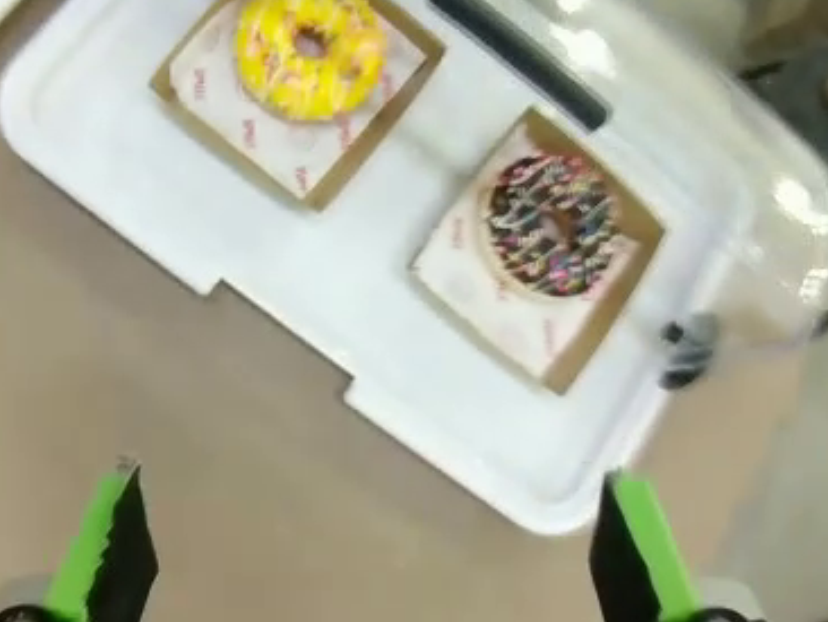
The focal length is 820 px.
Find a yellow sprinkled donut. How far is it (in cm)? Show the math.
Location: (311, 37)
Endpoints: (236, 49), (385, 49)
Apparent size = 385 - 236 = 149 px
Real size ~ 9.2 cm
Depth = focal length * real size / apparent size = 820 * 9.2 / 149 = 50.6 cm
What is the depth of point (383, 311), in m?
0.507
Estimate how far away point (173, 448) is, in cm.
47.0
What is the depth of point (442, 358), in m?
0.511
